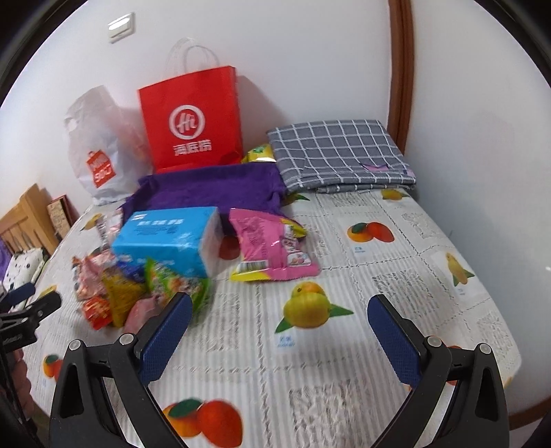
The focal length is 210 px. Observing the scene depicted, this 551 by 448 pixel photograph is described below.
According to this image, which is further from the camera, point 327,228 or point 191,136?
point 191,136

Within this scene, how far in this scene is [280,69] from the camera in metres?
0.437

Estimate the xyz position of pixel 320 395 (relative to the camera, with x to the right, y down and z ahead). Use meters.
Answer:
(0.038, 0.148, 0.152)

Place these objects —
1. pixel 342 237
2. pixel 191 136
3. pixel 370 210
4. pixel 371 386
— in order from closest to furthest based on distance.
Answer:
pixel 371 386 < pixel 342 237 < pixel 370 210 < pixel 191 136

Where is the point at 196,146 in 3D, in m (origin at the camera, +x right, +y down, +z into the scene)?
(-0.197, -0.206, 0.443)

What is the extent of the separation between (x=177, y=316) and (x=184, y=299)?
11 millimetres

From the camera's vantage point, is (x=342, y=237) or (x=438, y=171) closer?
(x=342, y=237)

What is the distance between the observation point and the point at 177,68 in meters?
0.385

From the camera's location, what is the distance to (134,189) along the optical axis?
1.521 feet

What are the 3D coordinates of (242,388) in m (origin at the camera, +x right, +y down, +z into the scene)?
(-0.035, 0.144, 0.158)

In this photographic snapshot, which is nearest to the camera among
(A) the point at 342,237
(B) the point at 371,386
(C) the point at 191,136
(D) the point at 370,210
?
(B) the point at 371,386

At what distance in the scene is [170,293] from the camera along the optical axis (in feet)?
0.654

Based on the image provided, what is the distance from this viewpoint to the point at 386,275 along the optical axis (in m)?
0.255

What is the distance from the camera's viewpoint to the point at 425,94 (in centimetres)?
38.4

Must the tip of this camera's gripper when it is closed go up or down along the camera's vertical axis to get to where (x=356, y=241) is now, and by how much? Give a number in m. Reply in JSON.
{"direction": "up", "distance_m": 0.027}

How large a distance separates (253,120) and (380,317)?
0.573m

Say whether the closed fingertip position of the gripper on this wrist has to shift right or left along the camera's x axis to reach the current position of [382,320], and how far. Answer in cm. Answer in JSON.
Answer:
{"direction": "right", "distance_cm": 4.8}

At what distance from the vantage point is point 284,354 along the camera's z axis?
186 mm

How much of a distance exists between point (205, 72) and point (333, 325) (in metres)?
0.509

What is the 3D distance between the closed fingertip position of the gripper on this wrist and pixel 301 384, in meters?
0.110

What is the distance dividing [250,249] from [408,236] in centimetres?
25.9

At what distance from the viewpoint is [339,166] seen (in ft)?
1.471

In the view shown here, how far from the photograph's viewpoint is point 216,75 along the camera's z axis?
342mm

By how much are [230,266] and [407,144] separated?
62.4 centimetres

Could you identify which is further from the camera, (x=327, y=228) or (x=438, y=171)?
(x=438, y=171)

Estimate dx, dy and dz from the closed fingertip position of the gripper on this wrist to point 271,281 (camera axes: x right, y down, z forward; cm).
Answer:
(-1.2, 2.1, 13.1)

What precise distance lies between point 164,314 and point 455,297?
324 millimetres
